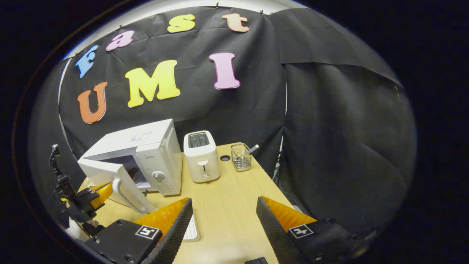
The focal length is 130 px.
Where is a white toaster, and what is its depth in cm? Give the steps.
Location: (201, 156)
Opposite edges: (185, 159), (217, 154)
Size in pixels = √((217 − 185)² + (159 − 154)²) = 32 px
Actual size ≈ 12.2 cm
Distance = focal length × actual size ÷ size in pixels = 130 × 12.2 ÷ 32 = 49.6 cm
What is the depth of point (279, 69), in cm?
69.8
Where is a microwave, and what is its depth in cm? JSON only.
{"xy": [140, 156], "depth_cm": 34.3}
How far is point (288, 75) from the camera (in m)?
0.669
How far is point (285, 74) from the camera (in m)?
0.721
